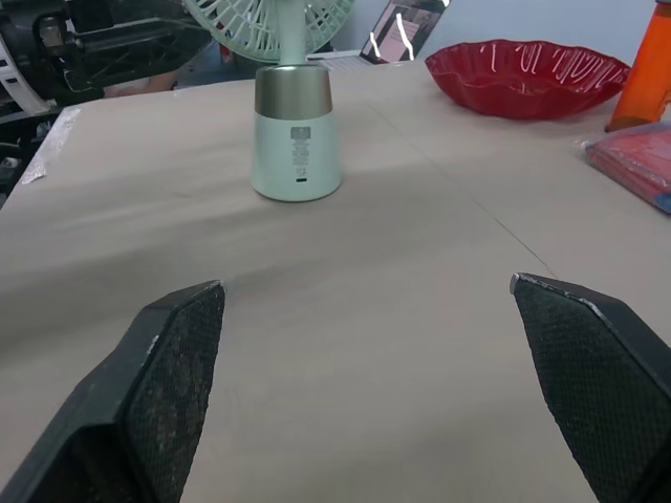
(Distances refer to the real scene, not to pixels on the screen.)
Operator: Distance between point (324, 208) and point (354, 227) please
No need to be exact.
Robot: ~4cm.
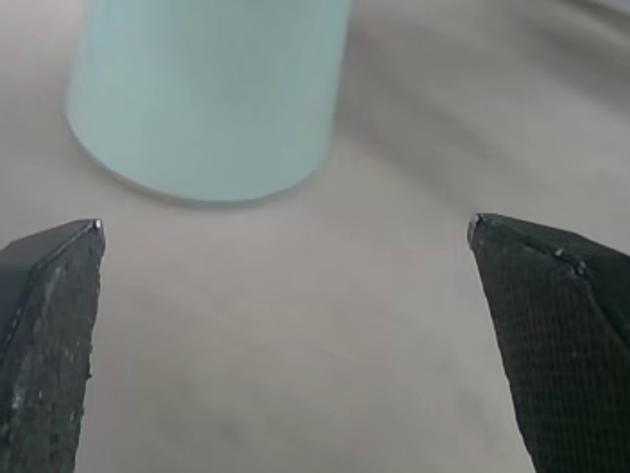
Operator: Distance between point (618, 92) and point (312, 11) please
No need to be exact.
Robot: ~18cm.
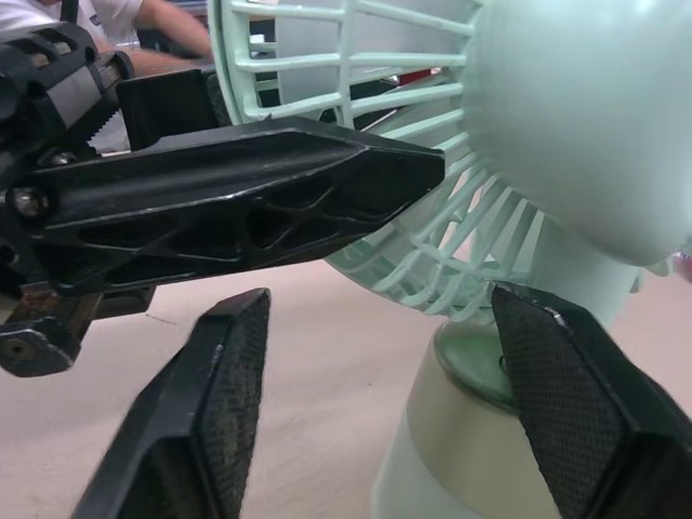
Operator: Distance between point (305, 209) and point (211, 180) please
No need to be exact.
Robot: ~2cm.
